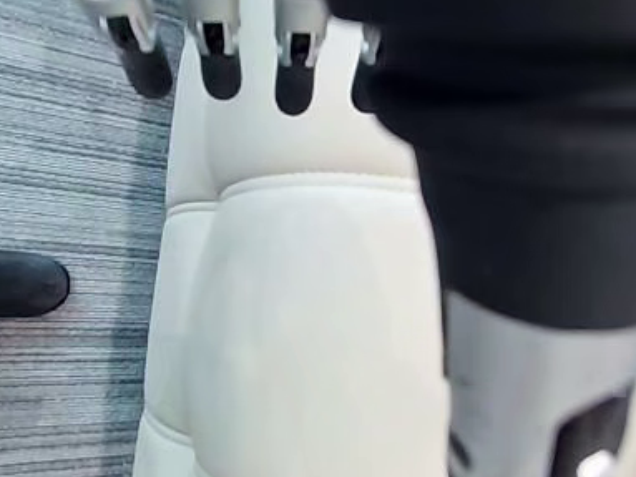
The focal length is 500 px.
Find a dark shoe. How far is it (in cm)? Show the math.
Pixel: (5, 281)
Opposite edges: (6, 251), (6, 316)
Size in pixels = 316 - 251 = 65 px
Real size ≈ 6.4 cm
Distance = focal length * real size / size in pixels = 500 * 6.4 / 65 = 49.2 cm
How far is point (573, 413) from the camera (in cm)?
6.5
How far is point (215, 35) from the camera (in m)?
0.16
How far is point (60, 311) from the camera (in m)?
0.53
